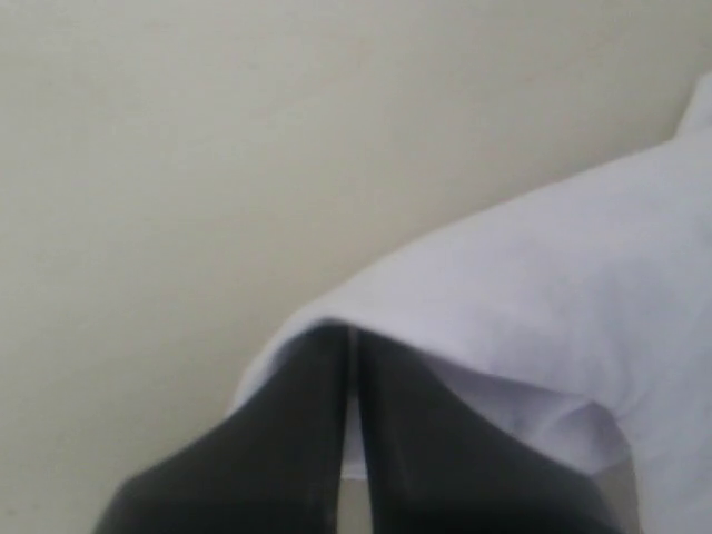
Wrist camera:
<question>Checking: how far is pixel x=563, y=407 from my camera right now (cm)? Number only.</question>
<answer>13.5</answer>
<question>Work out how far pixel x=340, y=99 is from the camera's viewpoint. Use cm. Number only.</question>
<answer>14.3</answer>
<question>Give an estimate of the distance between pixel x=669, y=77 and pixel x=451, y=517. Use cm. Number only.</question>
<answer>14.6</answer>
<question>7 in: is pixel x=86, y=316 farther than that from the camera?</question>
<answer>no</answer>
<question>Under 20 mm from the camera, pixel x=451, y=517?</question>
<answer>no</answer>
